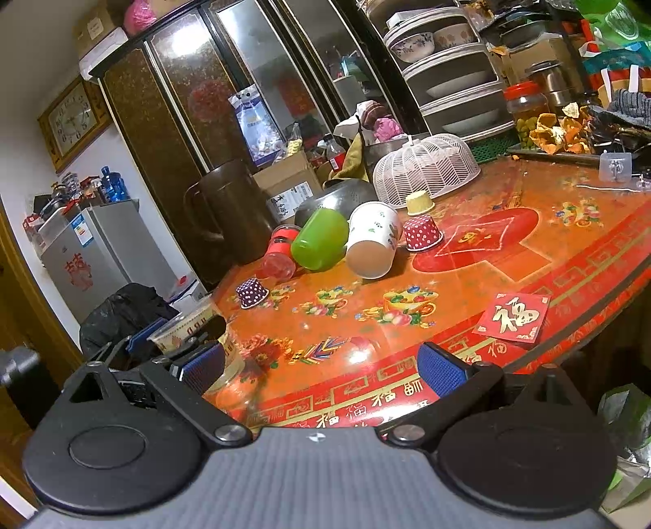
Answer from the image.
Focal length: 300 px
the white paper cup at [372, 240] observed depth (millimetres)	317
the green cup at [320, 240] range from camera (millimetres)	442
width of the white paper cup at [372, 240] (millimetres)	57
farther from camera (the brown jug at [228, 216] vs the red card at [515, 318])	brown jug
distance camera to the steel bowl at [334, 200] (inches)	26
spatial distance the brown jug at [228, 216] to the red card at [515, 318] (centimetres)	68
